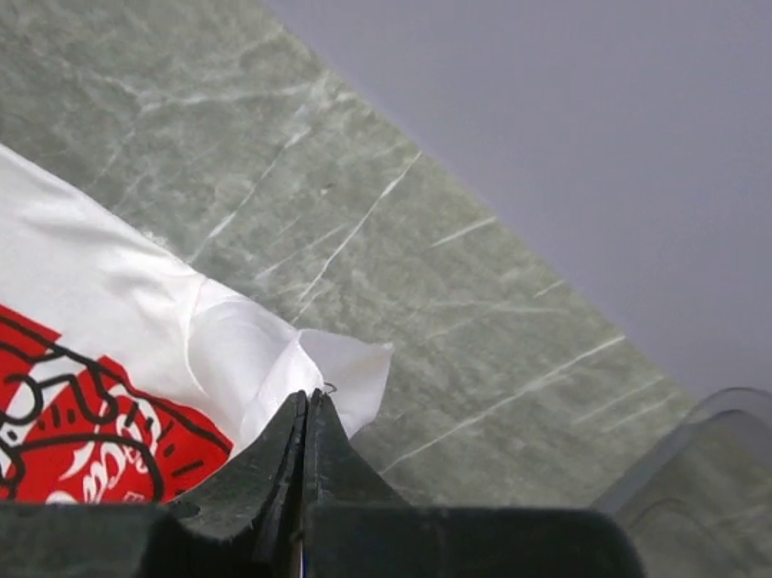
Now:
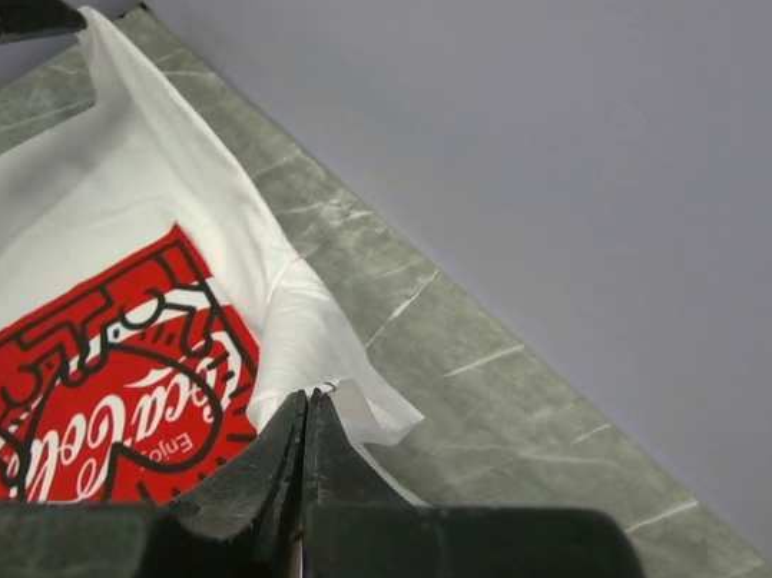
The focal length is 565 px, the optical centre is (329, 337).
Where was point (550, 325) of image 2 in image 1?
[522, 200]
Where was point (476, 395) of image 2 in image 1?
[458, 261]
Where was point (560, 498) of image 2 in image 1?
[525, 339]
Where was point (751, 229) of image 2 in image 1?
[702, 128]
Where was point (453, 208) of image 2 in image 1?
[446, 95]
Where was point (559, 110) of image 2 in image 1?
[566, 20]
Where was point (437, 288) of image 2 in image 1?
[421, 167]
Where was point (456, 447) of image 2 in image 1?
[443, 303]
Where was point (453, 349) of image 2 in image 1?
[437, 222]
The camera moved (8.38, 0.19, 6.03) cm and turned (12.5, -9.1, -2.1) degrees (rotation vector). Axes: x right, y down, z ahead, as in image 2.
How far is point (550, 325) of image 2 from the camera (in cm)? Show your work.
In image 1: (522, 200)
Lens distortion: small
With the camera's turn undone = (522, 200) rotated by (-12.5, 9.1, 2.1) degrees = (625, 330)
Parallax in x = 625 - 550 = 75 px
Pixels from centre = 625 - 329 = 296 px
Depth = (focal length * move right - pixels from centre * move ahead) / parallax = (565 * 8.38 - 296 * 6.03) / 75 = (4734.7 - 1784.88) / 75 = 2949.82 / 75 = 39.3 cm
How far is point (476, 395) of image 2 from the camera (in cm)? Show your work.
In image 1: (458, 261)
Lens distortion: small
With the camera's turn undone = (458, 261) rotated by (-12.5, 9.1, 2.1) degrees = (557, 391)
Parallax in x = 557 - 476 = 81 px
Pixels from centre = 557 - 329 = 228 px
Depth = (focal length * move right - pixels from centre * move ahead) / parallax = (565 * 8.38 - 228 * 6.03) / 81 = (4734.7 - 1374.84) / 81 = 3359.86 / 81 = 41.5 cm
